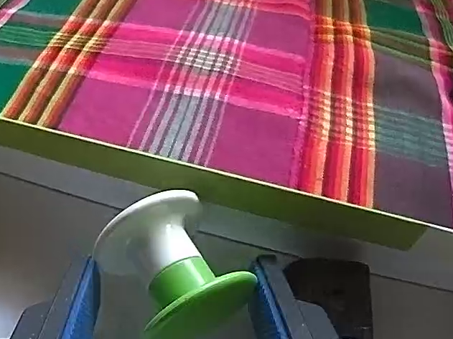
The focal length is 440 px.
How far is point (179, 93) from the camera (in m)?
0.187
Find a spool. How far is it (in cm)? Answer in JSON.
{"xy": [146, 243], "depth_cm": 11.1}
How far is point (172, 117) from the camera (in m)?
0.179
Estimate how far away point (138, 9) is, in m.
0.228
